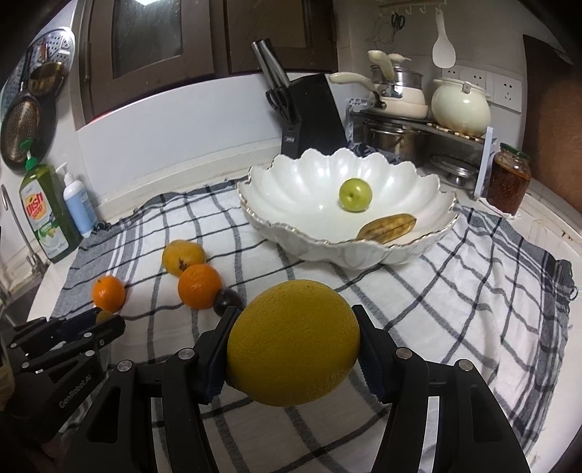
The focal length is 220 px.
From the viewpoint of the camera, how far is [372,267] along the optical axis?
0.24 m

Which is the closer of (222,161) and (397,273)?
(397,273)

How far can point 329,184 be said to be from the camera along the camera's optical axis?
1.227 ft

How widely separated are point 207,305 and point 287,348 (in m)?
0.15

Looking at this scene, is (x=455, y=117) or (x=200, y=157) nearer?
(x=455, y=117)

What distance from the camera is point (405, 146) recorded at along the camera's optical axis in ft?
1.54

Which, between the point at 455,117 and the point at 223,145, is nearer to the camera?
the point at 455,117

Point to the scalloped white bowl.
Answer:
(291, 226)

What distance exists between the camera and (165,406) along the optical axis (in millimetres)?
45

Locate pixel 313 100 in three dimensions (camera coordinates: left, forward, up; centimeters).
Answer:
(-4.3, 41.5, 33.1)

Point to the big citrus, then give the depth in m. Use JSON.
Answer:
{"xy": [294, 344], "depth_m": 0.073}

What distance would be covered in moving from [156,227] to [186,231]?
7.8cm

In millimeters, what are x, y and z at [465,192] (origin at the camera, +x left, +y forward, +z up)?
(-402, 402, 137)

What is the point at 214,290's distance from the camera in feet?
0.66

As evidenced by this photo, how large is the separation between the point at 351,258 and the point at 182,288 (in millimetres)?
159

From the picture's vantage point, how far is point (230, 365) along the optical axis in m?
0.07

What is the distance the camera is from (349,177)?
37.2cm

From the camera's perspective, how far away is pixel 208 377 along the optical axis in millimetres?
63

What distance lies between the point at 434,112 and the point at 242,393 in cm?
63.4

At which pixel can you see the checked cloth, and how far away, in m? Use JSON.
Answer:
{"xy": [455, 291], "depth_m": 0.197}
